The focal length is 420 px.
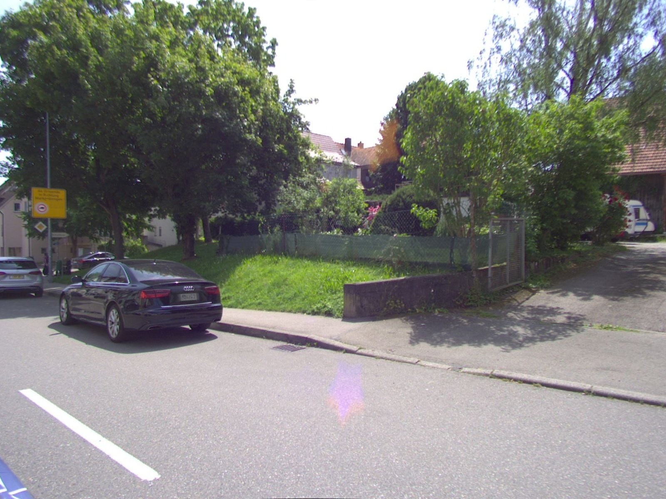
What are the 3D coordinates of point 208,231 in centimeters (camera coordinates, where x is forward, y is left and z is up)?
(2970, 902, 128)

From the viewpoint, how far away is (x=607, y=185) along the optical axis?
1178cm

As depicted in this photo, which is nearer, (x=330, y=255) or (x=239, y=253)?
(x=330, y=255)

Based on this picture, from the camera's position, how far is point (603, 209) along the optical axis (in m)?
14.2

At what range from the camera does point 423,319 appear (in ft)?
25.5

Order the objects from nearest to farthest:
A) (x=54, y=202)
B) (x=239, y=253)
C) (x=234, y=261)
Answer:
(x=234, y=261)
(x=239, y=253)
(x=54, y=202)

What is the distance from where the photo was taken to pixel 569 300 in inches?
333

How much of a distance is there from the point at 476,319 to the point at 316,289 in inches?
148

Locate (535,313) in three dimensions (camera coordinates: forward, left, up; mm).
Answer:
(7781, -3689, -1137)

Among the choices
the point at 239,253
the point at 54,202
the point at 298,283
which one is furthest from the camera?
the point at 54,202

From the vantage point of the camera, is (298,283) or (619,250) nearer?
(298,283)

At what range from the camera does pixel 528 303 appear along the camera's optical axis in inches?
336

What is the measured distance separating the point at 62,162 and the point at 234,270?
17.4m

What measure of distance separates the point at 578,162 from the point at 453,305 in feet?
20.8

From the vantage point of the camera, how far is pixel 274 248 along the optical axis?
14.1 metres

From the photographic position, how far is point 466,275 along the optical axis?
8.59m

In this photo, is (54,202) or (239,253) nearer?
(239,253)

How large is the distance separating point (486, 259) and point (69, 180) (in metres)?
26.4

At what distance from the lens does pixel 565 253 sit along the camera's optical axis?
13.4 m

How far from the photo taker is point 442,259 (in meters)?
9.25

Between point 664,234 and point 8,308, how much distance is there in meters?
33.2

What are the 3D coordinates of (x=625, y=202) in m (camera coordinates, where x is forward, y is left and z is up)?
(15.82, -10.77, 1.67)

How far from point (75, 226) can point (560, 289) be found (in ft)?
152
